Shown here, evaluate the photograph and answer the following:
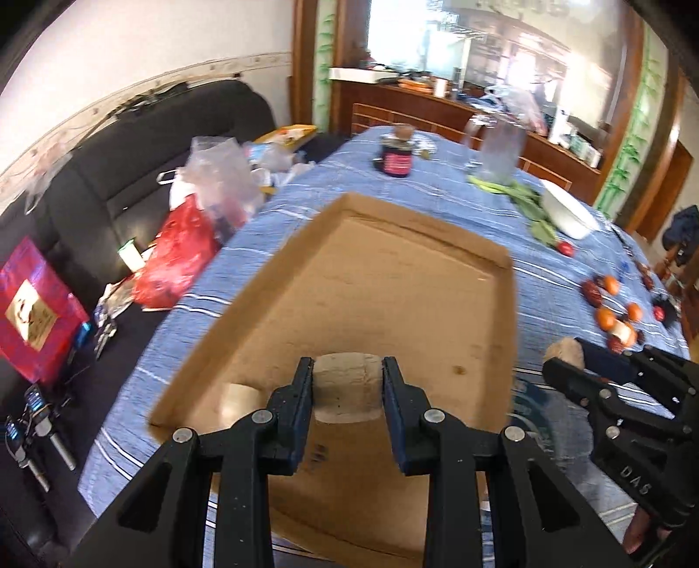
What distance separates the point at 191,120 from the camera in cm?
72.8

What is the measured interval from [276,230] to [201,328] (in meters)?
0.138

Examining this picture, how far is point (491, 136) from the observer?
373 mm

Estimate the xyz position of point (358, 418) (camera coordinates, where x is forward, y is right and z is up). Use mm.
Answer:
(103, 4, -52)

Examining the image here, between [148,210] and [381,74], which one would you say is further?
[381,74]

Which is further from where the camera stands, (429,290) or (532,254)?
(532,254)

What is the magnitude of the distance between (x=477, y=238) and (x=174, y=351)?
1.016ft

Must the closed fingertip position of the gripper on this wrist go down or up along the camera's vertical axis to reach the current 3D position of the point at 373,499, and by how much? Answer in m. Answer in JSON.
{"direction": "down", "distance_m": 0.098}

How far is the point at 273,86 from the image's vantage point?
3.661ft

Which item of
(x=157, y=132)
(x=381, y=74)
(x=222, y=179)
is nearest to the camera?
(x=222, y=179)

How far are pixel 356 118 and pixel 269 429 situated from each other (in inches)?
50.91

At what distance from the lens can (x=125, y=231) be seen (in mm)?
632

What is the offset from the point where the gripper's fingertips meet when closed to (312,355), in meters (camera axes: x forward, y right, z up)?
(0.070, -0.028, -0.012)

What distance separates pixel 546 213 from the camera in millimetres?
379

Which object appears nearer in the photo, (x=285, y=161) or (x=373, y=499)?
(x=373, y=499)

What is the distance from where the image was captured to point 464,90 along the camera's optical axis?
33.56 inches

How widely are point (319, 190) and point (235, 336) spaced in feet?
0.764

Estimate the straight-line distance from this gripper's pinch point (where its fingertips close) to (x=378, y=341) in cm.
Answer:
8.7

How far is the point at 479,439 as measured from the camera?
67mm

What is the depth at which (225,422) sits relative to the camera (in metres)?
0.141

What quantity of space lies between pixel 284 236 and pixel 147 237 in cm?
75.4

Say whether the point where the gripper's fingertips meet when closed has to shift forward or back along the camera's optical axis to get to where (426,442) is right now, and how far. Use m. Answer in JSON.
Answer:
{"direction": "back", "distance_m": 0.062}

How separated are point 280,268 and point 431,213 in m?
0.209

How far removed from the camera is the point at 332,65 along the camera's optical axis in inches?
35.44

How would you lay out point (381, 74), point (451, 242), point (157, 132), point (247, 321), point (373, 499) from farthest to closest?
point (381, 74) → point (157, 132) → point (451, 242) → point (247, 321) → point (373, 499)

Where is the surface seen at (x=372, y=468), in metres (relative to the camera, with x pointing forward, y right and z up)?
(0.150, 0.016, -0.115)

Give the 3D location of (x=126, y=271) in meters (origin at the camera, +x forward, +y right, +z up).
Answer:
(0.652, -0.721, 0.074)
